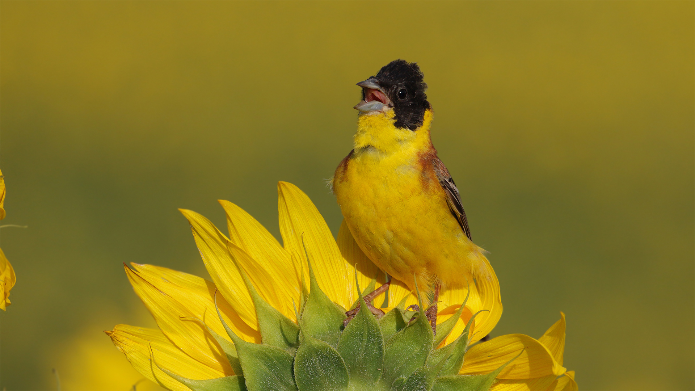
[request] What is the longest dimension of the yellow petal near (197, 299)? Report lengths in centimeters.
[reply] Approximately 7.1 centimeters.
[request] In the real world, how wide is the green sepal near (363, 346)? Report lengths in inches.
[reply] 0.7 inches
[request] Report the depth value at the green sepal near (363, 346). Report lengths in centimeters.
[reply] I'd say 29.3 centimeters.
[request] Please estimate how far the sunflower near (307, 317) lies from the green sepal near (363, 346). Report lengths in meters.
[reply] Around 0.029 meters.
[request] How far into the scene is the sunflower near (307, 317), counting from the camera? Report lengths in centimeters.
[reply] It's about 30.6 centimeters away.
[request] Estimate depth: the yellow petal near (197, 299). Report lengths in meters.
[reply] 0.328 meters from the camera.
